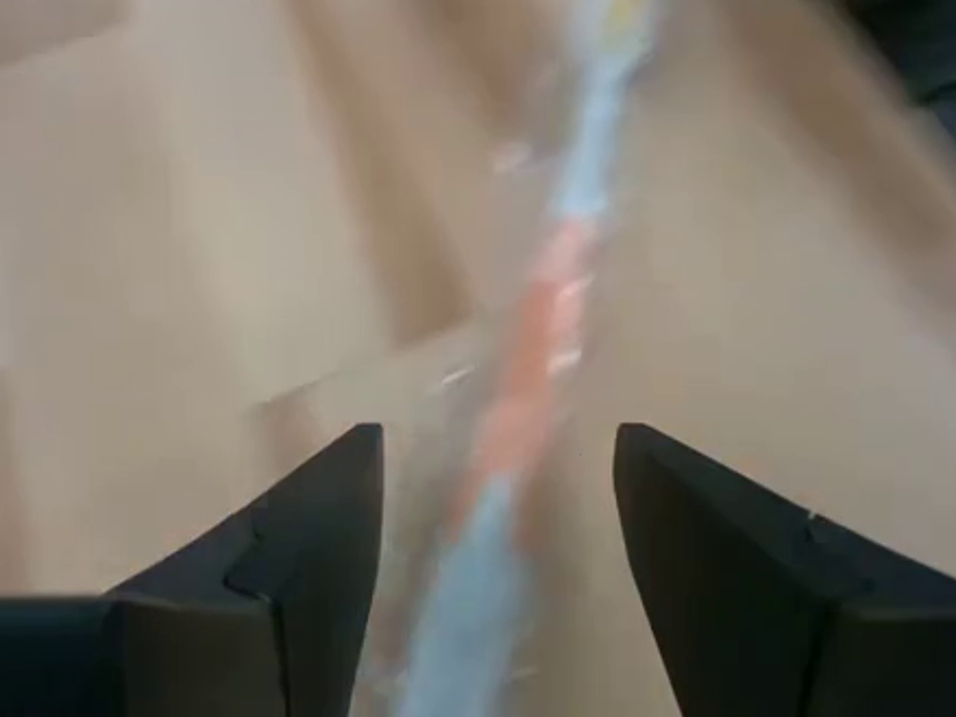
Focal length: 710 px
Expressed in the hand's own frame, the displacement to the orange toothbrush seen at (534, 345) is 0.6cm to the right, 0.9cm up and 2.4cm forward.
